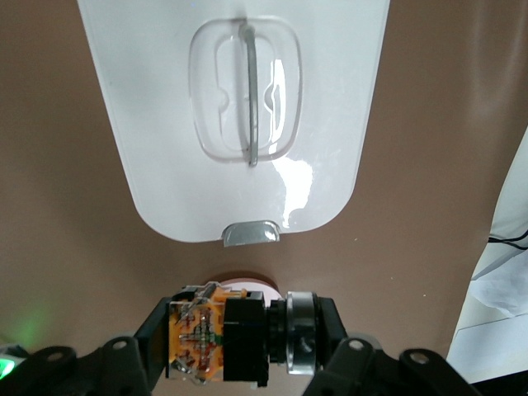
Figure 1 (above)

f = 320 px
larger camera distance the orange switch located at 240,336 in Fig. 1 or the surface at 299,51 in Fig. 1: the surface at 299,51 in Fig. 1
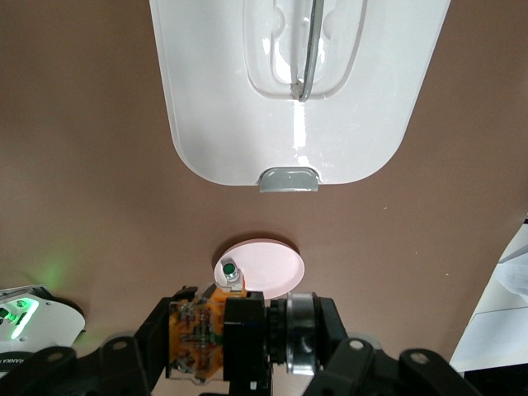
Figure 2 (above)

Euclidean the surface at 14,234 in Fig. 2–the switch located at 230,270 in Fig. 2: 388mm
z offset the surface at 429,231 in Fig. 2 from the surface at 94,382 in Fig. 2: 538mm
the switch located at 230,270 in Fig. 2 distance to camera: 629mm
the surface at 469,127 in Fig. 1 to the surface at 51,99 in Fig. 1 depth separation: 120mm
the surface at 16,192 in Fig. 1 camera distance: 452mm
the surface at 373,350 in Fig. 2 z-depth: 112mm
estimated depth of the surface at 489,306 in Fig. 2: 844mm
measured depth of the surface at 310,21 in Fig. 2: 240mm
